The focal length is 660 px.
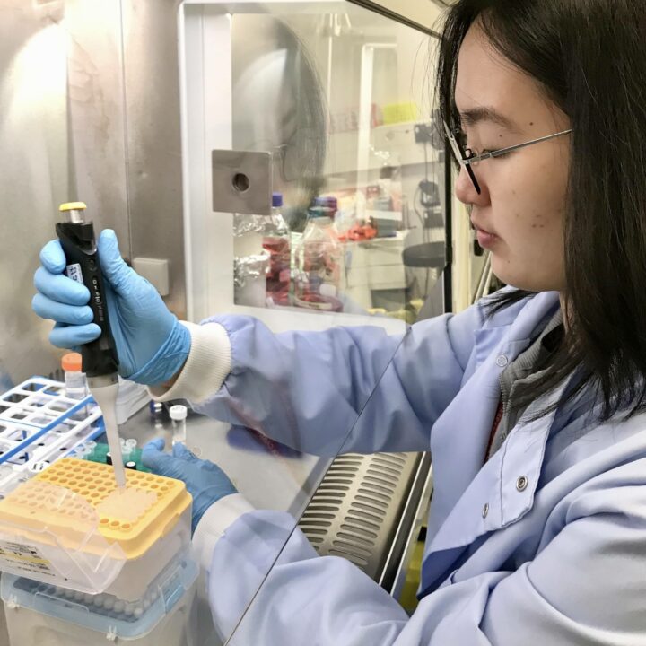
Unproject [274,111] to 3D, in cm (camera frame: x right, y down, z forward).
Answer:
(-10, -46, 143)

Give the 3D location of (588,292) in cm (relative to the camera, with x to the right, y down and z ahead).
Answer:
(32, -4, 80)

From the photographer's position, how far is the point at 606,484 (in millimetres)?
740

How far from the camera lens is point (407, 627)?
83cm

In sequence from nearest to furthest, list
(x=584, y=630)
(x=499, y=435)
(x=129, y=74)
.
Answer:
(x=584, y=630) < (x=499, y=435) < (x=129, y=74)

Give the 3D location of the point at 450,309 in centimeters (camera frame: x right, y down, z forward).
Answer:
(42, -5, 217)

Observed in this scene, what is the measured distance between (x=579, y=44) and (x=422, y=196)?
1.34m

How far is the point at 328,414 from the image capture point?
1262 millimetres

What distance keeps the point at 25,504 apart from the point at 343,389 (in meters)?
0.68

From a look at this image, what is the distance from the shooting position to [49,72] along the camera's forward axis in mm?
1253

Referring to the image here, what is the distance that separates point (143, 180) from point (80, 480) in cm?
75

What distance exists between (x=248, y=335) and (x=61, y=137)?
555 mm

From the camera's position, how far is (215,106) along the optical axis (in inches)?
54.1

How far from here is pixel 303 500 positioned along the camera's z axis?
3.32 ft

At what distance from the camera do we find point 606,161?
0.75 meters

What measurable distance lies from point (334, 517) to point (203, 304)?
521 mm

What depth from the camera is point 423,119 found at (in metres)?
1.97

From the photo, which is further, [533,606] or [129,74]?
[129,74]

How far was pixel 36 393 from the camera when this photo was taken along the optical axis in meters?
1.19

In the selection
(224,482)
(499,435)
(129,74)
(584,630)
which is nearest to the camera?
(584,630)

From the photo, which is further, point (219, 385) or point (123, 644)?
point (219, 385)

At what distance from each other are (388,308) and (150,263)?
636 millimetres
